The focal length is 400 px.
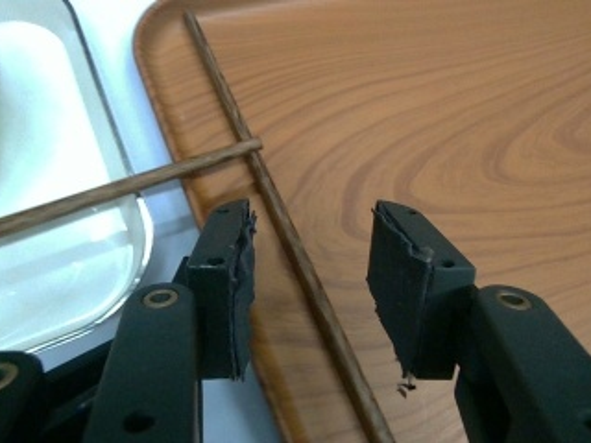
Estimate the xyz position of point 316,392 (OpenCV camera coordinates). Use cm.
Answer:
(0.7, 5.6, 13.1)

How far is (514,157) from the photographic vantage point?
7.35 inches

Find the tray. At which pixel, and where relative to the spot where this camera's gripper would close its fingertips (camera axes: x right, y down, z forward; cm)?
[482, 119], offset (8.3, -5.0, 8.0)

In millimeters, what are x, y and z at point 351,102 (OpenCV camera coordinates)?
(25, -53, 181)

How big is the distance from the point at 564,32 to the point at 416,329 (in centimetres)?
23.1

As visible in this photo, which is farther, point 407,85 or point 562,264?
point 407,85

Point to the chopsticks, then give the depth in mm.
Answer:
(290, 244), 146 mm

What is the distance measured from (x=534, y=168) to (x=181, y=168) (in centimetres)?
15.5

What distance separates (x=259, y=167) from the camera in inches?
6.15

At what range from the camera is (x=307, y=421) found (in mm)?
127

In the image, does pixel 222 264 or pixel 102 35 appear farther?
pixel 102 35

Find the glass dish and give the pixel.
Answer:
(100, 139)

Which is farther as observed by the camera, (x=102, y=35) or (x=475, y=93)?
(x=475, y=93)

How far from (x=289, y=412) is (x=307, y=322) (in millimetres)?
29

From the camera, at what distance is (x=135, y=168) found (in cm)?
15.1

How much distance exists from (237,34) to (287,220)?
95 millimetres

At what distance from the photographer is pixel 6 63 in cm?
15.6

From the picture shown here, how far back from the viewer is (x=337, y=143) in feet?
0.561

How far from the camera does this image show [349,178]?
0.165 metres

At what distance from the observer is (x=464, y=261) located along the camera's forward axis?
0.259ft
